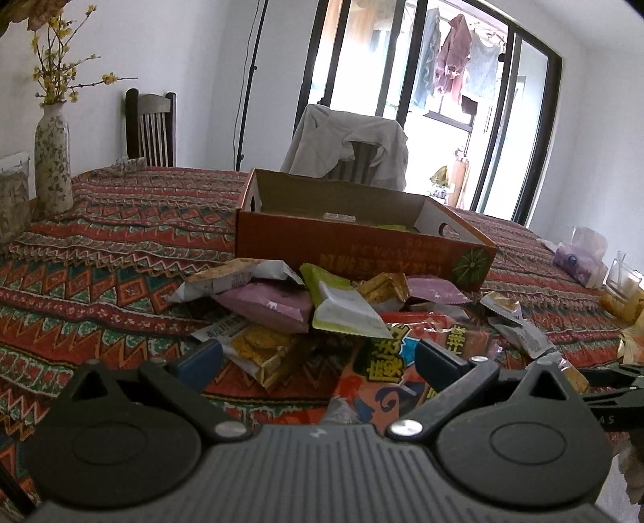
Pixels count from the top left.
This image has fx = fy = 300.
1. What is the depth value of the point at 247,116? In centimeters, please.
174.5
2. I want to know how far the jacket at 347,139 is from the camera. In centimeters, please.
123.3
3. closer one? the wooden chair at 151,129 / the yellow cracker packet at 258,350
yellow cracker packet
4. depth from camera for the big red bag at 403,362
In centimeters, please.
17.8
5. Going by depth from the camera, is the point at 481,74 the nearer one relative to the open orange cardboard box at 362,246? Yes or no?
No
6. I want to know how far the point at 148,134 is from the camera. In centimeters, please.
83.9
